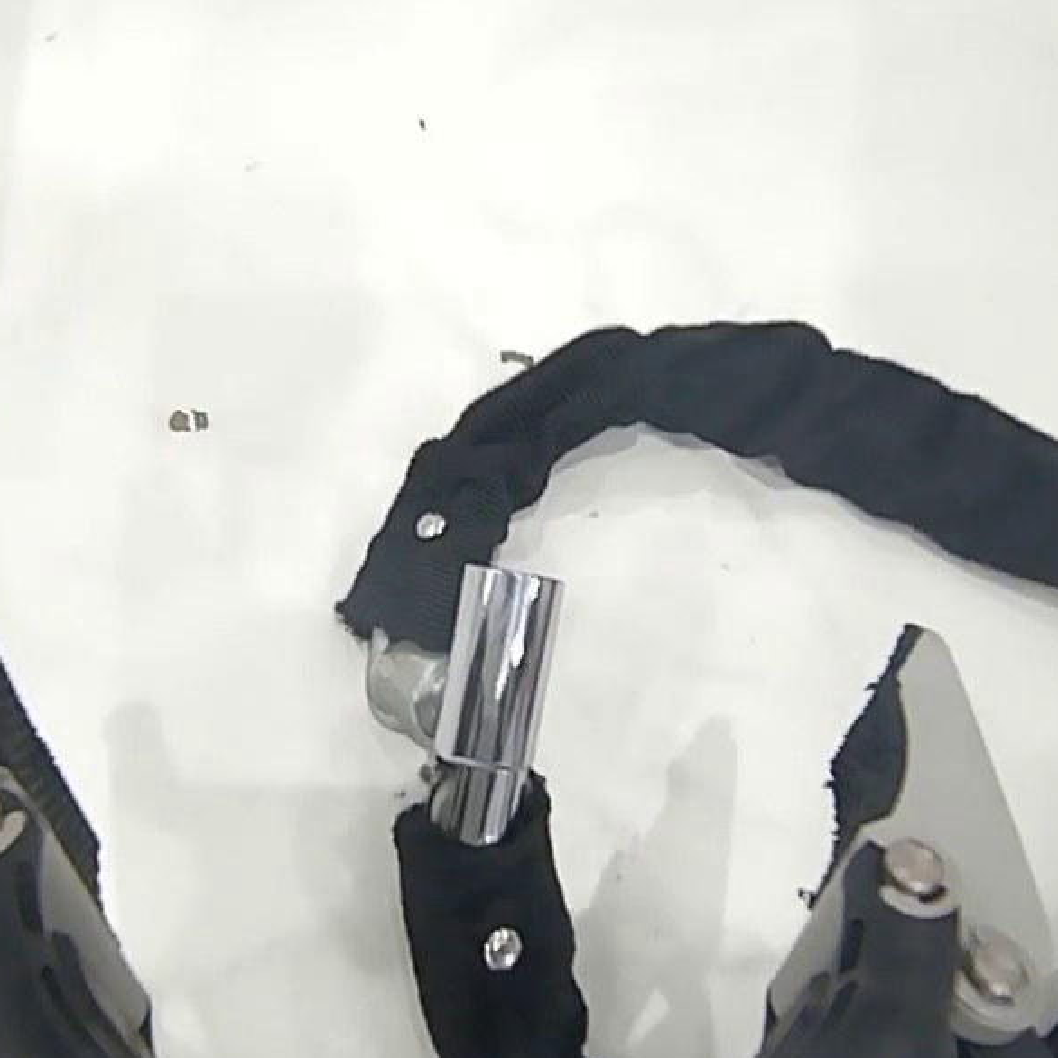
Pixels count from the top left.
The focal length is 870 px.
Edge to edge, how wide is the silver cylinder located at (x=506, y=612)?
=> Approximately 1.7 cm
